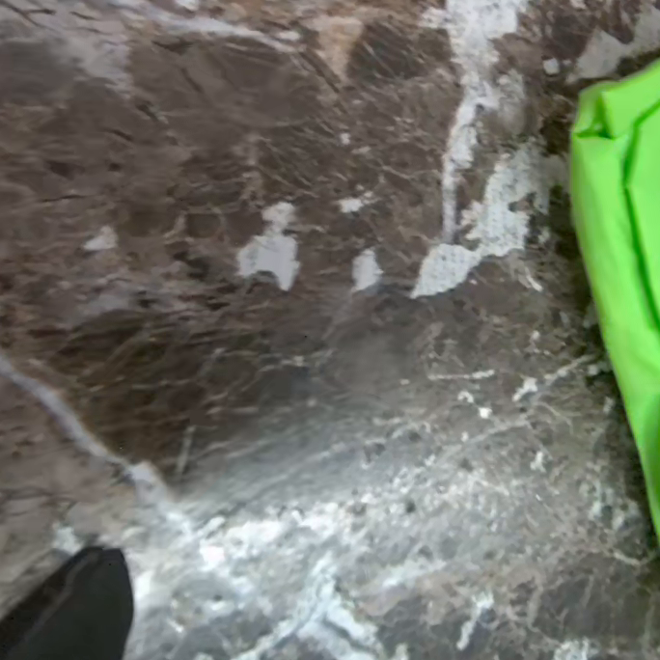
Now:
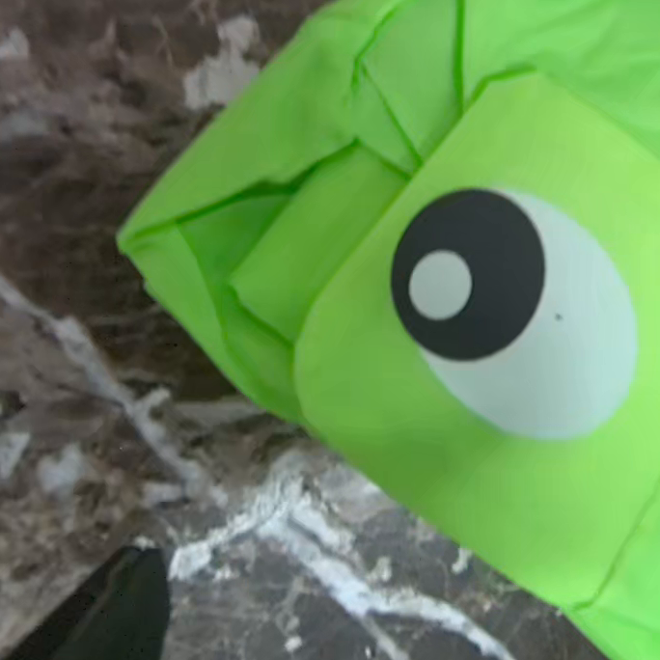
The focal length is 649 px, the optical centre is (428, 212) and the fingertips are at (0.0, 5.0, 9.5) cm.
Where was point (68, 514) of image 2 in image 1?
[139, 640]
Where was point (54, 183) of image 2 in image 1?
[134, 348]
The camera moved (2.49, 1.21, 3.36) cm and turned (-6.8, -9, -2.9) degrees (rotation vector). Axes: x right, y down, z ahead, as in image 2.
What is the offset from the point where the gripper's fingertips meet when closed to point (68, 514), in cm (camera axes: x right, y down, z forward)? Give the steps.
Match in image 1: (139, 640)
Lens distortion: small
Without the rotation = (139, 640) rotated by (6.8, 9, 2.9) degrees = (251, 507)
Disparity in x = 251 - 68 = 183 px
Pixels from centre = 251 - 428 = -177 px
Depth = (focal length × move right - pixels from centre × move ahead) / disparity = (649 × 2.49 - (-177) × 3.36) / 183 = (1616.01 - (-594.72)) / 183 = 2210.73 / 183 = 12.1 cm
Right of the camera ≈ -6.7 cm
Down from the camera ≈ 5.3 cm
Offset = (right, down, depth) - fingertips = (-6.7, 5.3, 12.1) - (0.0, 5.0, 9.5) = (-6.7, 0.3, 2.6) cm
If I closed now, would that point be between the fingertips? no
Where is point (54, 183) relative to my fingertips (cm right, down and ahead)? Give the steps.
Match in image 1: (134, 348)
Lens distortion: small
Without the rotation = (134, 348) rotated by (6.8, 9, 2.9) degrees = (249, 252)
Disparity in x = 249 - 54 = 195 px
Pixels from centre = 249 - 428 = -179 px
Depth = (focal length × move right - pixels from centre × move ahead) / disparity = (649 × 2.49 - (-179) × 3.36) / 195 = (1616.01 - (-601.44)) / 195 = 2217.45 / 195 = 11.4 cm
Right of the camera = (x - centre x) × depth / focal length = (54 - 428) × 11.4 / 649 = -6.6 cm
Down from the camera = (y - centre y) × depth / focal length = (183 - 212) × 11.4 / 649 = -0.5 cm
Offset = (right, down, depth) - fingertips = (-6.6, -0.5, 11.4) - (0.0, 5.0, 9.5) = (-6.6, -5.5, 1.9) cm
If I closed now, would that point be between the fingertips? no
